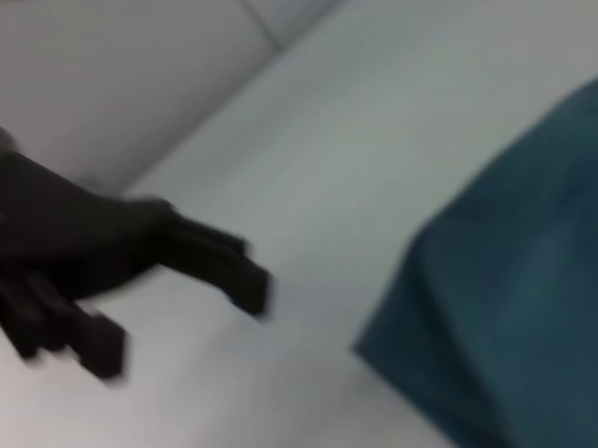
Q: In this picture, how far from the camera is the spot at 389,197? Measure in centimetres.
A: 54cm
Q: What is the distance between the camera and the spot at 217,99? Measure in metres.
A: 0.87m
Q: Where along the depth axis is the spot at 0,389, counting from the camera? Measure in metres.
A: 0.66m
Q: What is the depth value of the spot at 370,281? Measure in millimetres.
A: 489mm
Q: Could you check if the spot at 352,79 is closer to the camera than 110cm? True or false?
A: true
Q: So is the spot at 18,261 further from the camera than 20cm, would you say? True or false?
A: true
